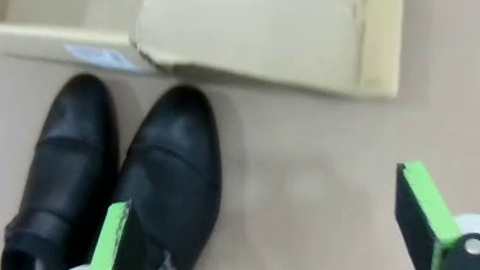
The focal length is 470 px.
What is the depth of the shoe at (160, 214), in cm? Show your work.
Real size ≈ 8.9 cm
Opposite edges: (114, 199), (211, 232)
Size in the image = sqrt((211 - 114)^2 + (232 - 199)^2) = 102 px
Distance from the camera = focal length * real size / size in the image = 470 * 8.9 / 102 = 41.0 cm
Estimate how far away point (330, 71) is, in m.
0.40
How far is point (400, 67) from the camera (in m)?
0.41
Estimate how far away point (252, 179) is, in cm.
41.7
